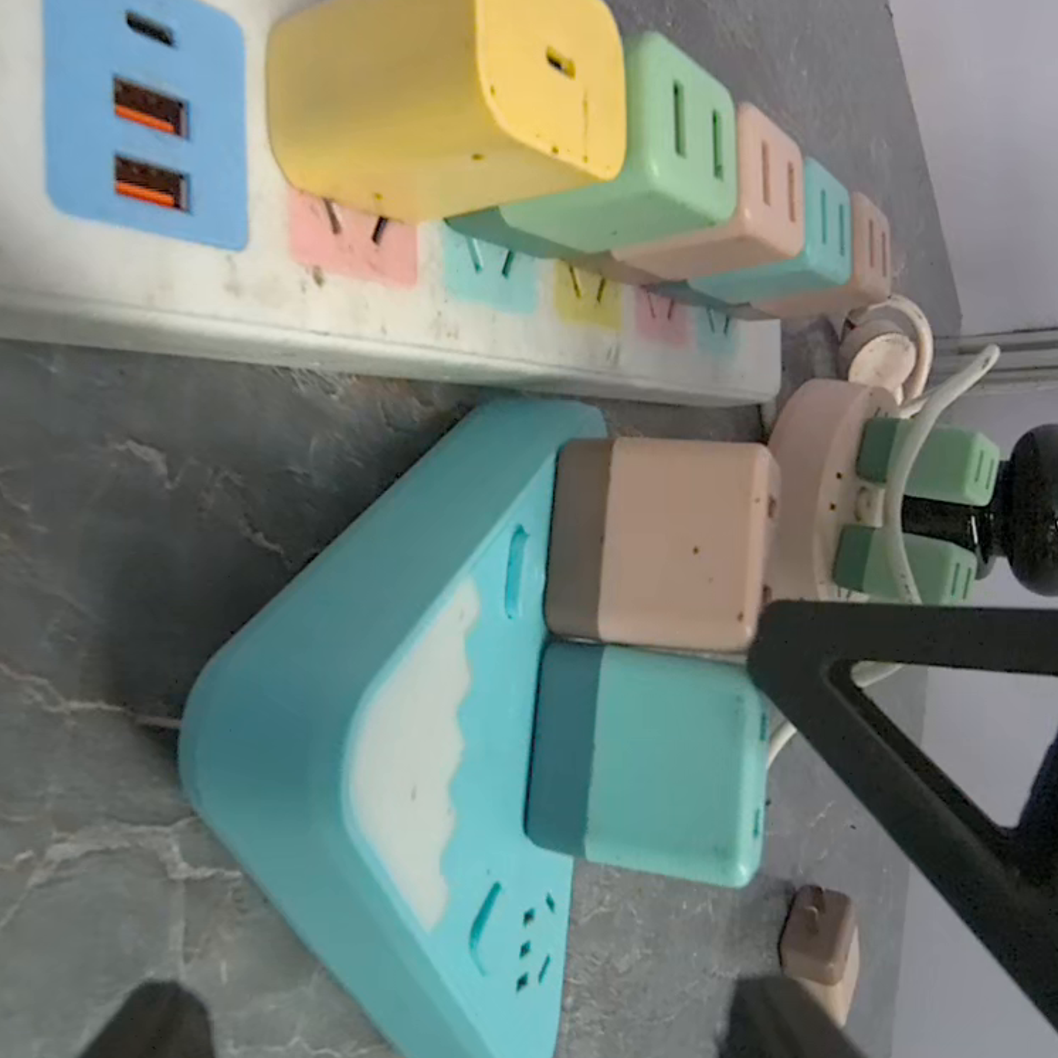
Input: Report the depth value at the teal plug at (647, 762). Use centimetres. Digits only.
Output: 19
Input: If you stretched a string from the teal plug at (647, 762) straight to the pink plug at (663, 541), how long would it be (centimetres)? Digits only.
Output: 4
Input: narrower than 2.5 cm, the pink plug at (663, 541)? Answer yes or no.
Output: No.
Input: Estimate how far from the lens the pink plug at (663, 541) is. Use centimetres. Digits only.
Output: 19
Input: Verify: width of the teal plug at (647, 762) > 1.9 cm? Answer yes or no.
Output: Yes.
